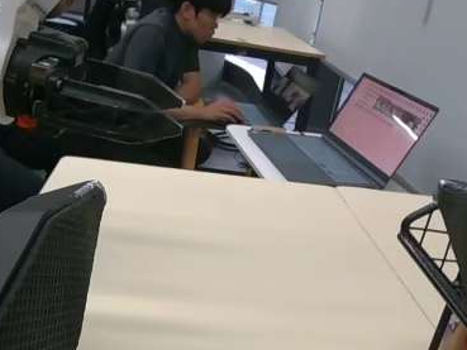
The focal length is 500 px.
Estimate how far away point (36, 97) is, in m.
0.308
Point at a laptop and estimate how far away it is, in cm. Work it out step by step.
Location: (367, 161)
Endpoints: (284, 175), (427, 103)
Size in pixels = √((427 - 284)² + (175 - 103)²) = 160 px
Real size ≈ 37.3 cm
Distance = focal length × real size / size in pixels = 500 × 37.3 / 160 = 116.6 cm
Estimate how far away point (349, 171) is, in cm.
114.6
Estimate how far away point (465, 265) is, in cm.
9.4
